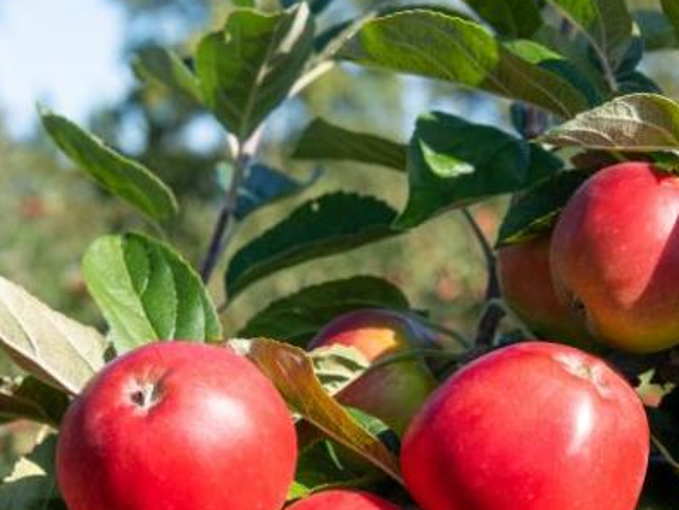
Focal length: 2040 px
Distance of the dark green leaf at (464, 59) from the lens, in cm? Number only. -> 64
